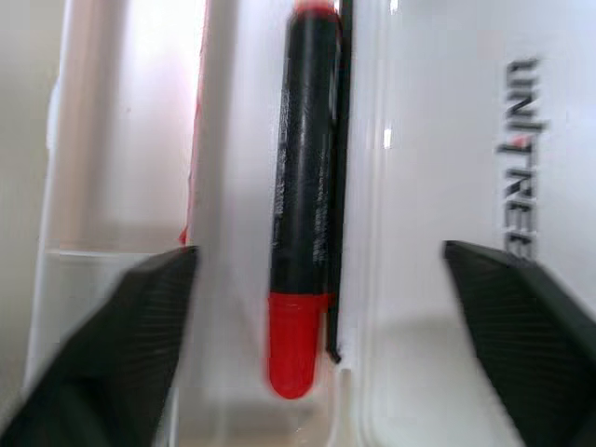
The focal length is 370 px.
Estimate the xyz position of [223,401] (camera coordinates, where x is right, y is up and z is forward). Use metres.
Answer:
(-0.022, -0.057, 0.116)

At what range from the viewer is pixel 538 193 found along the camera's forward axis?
0.096 m

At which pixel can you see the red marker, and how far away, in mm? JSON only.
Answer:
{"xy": [302, 204], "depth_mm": 108}

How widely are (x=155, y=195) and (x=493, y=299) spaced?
101 millimetres

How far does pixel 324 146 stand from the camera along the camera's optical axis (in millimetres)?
110

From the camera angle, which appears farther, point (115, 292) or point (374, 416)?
point (374, 416)

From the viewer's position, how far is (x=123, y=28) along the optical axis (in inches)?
4.76

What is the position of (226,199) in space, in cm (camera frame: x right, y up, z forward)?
(-2.1, 0.8, 11.9)

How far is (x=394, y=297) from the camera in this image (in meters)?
0.106

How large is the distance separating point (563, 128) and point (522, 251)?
34mm

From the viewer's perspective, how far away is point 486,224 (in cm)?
10.0

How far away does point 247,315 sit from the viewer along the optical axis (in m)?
0.118

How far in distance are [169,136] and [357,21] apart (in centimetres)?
7.2

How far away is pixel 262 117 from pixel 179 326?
71mm

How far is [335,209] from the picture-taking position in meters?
0.115

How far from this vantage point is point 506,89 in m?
0.102

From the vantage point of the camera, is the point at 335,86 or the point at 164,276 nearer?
the point at 164,276

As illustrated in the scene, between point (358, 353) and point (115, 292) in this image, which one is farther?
point (358, 353)
